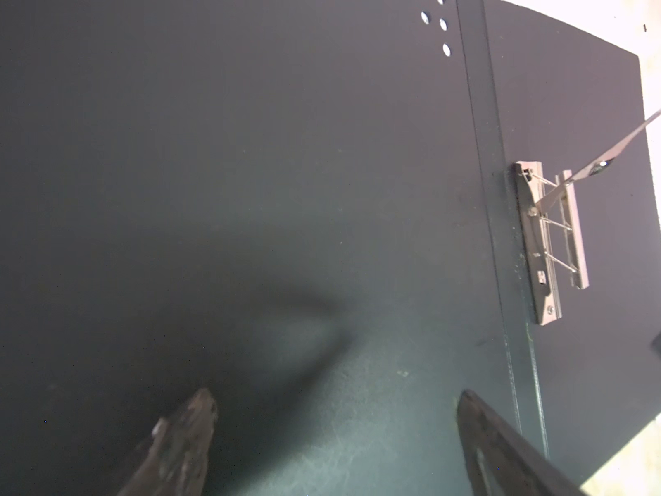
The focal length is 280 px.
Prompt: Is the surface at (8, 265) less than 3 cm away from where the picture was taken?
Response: nope

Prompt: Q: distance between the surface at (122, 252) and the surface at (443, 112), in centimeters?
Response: approx. 16.1 cm

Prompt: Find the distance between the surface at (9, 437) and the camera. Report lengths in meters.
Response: approx. 0.075 m

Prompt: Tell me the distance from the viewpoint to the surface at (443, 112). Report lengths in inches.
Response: approx. 6.0 in

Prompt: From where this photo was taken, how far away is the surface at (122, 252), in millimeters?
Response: approx. 89 mm

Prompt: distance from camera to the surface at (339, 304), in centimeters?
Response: approx. 11.9 cm

